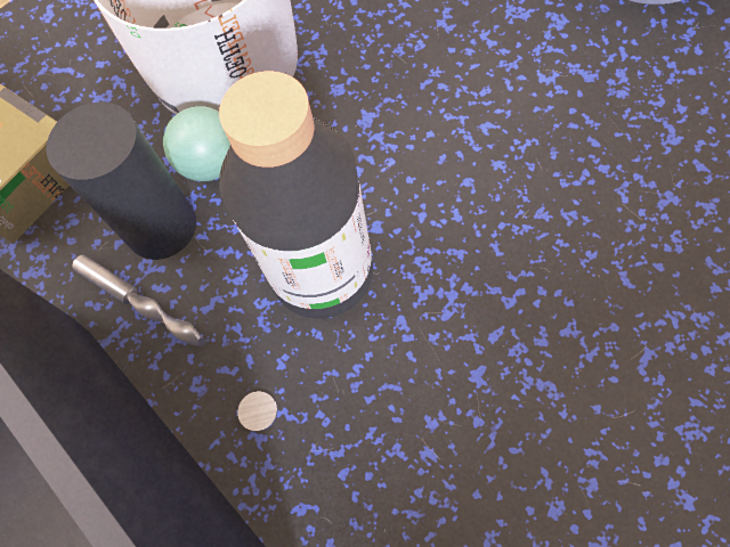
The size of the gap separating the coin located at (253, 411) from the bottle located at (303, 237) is 0.043 metres.
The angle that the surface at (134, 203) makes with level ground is 90 degrees.
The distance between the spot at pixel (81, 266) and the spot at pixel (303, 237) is 0.159 metres.
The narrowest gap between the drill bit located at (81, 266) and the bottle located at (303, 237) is 0.042 metres.
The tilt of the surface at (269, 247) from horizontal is 90 degrees.
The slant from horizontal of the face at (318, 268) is 90 degrees.
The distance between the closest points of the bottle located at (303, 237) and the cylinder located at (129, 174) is 0.047 metres.
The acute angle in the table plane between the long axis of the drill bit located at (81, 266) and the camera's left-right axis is 33 degrees.
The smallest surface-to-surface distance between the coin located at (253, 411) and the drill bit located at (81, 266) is 0.035 metres.
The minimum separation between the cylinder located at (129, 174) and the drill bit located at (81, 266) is 0.016 metres.
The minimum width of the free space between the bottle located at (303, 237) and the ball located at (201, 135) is 0.046 metres.
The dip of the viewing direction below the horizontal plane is 67 degrees.
